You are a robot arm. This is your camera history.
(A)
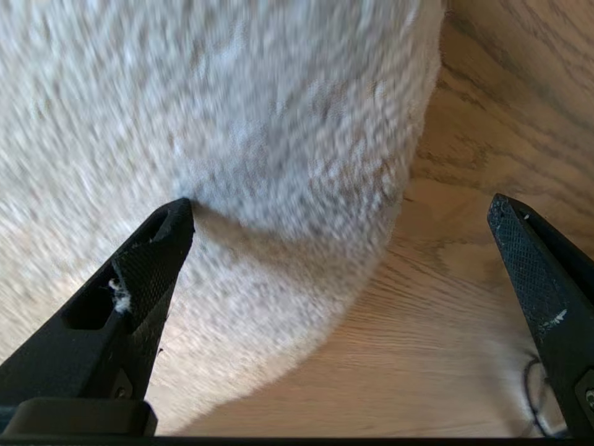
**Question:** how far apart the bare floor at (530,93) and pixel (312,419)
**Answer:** My estimate is 374 millimetres.

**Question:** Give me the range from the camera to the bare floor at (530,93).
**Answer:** The bare floor at (530,93) sits about 198 millimetres away.

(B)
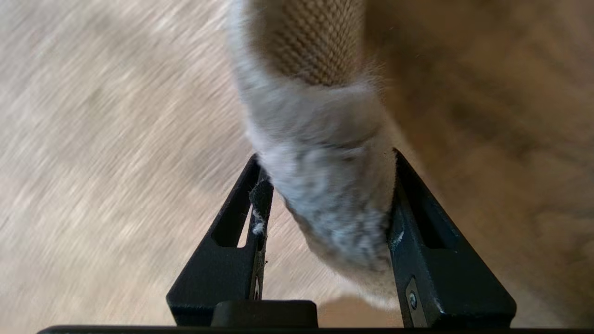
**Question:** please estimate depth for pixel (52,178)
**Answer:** It's roughly 211 millimetres from the lens.

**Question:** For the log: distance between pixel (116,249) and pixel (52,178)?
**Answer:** The distance is about 88 millimetres.

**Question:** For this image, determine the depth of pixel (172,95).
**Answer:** Estimated at 169 millimetres.

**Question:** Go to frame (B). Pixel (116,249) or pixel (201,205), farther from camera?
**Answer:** Pixel (116,249) is further.

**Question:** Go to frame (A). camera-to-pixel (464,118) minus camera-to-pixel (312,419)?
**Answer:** -233 millimetres, approximately.

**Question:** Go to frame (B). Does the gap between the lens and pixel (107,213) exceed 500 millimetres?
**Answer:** no

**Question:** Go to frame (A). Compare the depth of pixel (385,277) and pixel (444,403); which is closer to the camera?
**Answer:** That's pixel (385,277).

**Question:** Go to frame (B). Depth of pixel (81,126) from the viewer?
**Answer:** It's 182 millimetres away.

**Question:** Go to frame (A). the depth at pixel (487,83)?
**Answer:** It's 185 millimetres away.

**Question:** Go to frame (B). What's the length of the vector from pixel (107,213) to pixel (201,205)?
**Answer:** Best guess: 77 millimetres.

